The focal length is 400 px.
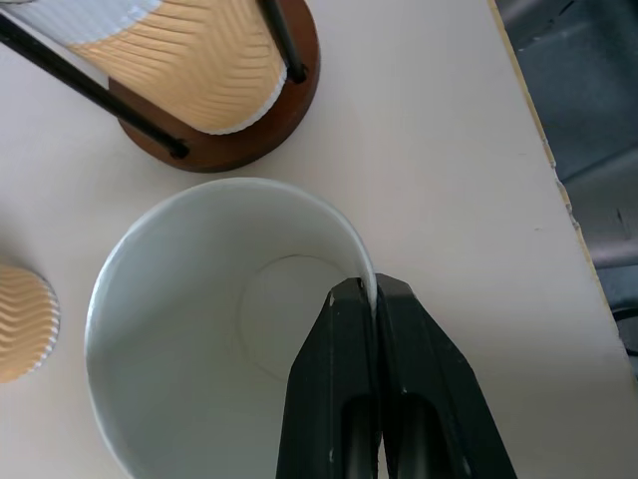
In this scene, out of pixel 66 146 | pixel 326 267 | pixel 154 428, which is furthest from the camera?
pixel 66 146

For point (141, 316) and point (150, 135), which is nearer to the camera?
point (141, 316)

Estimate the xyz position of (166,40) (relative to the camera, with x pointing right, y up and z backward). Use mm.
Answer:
(-43, 57, -111)

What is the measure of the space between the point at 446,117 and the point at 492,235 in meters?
0.056

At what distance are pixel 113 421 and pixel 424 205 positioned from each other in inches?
5.50

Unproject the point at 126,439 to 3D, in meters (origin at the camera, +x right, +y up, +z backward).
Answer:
(-0.043, -0.044, -0.086)

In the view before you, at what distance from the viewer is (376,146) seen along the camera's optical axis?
179 millimetres

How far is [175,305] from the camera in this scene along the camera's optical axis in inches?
4.47

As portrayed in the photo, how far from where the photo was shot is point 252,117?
167mm

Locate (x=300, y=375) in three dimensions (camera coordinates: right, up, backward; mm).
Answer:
(-3, -23, -66)

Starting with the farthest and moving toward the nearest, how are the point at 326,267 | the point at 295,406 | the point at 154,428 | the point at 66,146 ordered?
the point at 66,146 > the point at 326,267 > the point at 154,428 > the point at 295,406

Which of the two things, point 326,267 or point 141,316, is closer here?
point 141,316

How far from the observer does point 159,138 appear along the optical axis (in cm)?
17.1

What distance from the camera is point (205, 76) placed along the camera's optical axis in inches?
5.15

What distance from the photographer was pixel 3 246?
20.5cm

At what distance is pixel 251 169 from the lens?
19.2 centimetres

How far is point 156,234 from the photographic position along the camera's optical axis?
0.321 ft

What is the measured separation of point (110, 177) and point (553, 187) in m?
0.210

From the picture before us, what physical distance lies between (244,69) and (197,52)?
0.078 feet

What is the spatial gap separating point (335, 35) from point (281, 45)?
4.7 centimetres

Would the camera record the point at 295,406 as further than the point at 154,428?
No

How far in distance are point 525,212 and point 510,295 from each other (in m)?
0.037

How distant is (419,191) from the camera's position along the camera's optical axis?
176 millimetres
